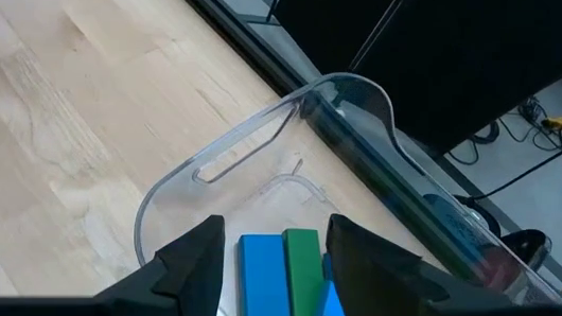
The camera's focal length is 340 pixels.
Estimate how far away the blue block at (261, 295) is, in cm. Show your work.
Real size: about 3.0 cm
Opposite edges: (241, 296), (288, 295)
Size in pixels = sqrt((288 - 241)^2 + (296 - 295)^2) = 47 px
Distance = focal length * real size / size in pixels = 340 * 3.0 / 47 = 21.7 cm
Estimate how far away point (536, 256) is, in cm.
26.1
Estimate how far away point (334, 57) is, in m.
1.425
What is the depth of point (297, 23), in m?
1.525
